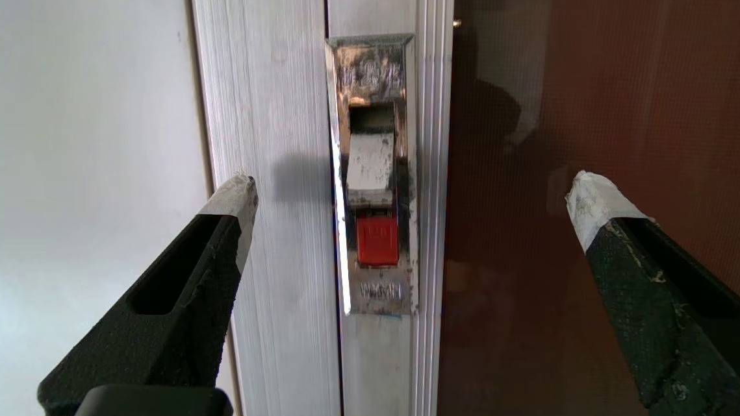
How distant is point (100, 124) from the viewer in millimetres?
365

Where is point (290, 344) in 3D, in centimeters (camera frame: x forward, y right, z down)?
(34.1, -6.4, 10.9)

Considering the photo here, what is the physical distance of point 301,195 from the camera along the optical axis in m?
0.307

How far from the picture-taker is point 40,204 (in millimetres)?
397

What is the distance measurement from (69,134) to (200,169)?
0.399ft

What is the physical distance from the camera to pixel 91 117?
364 millimetres

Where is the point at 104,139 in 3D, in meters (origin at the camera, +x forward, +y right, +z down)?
(0.369, -0.231, -0.060)

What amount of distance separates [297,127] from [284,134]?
0.037 feet

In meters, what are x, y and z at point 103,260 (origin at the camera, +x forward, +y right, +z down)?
(0.405, -0.254, 0.050)

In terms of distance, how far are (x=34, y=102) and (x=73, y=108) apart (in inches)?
1.42

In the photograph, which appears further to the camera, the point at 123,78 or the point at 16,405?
the point at 16,405

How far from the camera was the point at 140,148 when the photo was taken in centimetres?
36.6

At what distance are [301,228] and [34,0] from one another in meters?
0.283

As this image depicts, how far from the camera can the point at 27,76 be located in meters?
0.359

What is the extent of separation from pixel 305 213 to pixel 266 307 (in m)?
0.086

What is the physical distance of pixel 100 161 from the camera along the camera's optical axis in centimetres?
37.6

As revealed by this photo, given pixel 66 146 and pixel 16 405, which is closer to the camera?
pixel 66 146

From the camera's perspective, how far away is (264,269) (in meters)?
0.328

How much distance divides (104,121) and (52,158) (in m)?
0.067

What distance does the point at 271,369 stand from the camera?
35.2cm
